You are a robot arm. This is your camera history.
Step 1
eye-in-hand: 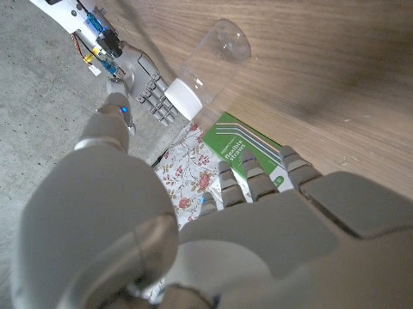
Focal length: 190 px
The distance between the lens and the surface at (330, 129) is 8 inches.
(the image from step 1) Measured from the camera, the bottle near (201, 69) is 7 inches away.
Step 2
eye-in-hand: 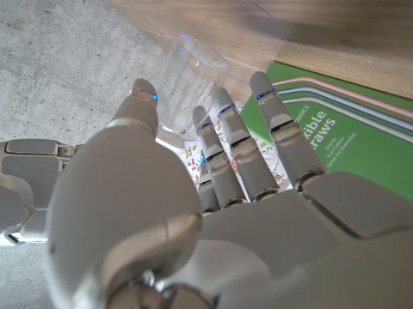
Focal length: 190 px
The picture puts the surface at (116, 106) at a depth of 28 inches.
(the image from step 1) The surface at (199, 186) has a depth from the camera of 33 inches.
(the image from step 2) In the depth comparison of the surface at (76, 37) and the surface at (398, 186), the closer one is the surface at (398, 186).
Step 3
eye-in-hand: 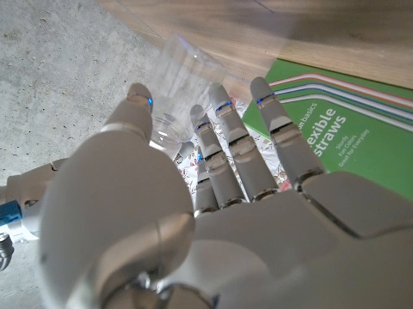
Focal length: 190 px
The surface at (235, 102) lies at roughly 28 inches from the camera.
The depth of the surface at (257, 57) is 10 inches.
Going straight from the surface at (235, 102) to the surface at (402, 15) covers 25 inches.
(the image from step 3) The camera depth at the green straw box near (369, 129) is 6 inches.
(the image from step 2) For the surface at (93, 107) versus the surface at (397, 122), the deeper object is the surface at (93, 107).
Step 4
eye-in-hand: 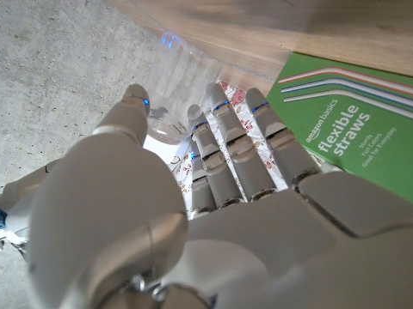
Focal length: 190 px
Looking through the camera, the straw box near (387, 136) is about 6 inches away.
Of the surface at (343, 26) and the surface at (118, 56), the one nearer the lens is the surface at (343, 26).
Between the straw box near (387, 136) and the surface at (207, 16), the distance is 9 inches.
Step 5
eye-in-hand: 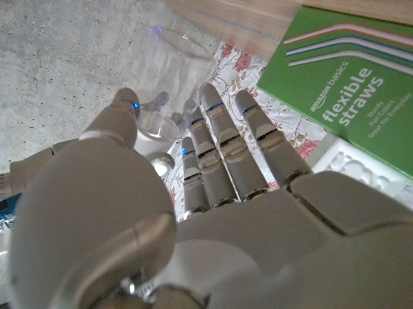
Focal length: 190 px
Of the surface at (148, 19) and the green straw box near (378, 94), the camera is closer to the green straw box near (378, 94).
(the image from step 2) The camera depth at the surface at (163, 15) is 13 inches.
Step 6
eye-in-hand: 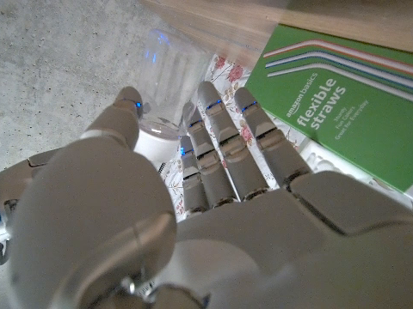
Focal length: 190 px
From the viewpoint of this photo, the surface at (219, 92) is 29 inches away.
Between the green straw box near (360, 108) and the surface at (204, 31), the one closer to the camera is the green straw box near (360, 108).
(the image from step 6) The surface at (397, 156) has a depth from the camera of 6 inches.
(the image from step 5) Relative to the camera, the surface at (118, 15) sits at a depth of 23 inches.
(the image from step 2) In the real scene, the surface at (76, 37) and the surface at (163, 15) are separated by 15 inches, point to point.
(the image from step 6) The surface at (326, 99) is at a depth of 7 inches.
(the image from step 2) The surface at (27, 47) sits 19 inches from the camera.
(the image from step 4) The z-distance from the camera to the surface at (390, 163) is 6 inches.
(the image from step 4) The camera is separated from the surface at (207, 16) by 10 inches.
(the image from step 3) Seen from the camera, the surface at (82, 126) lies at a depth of 26 inches.
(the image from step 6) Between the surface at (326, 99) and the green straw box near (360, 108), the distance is 1 inch.
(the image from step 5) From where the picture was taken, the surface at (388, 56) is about 6 inches away.
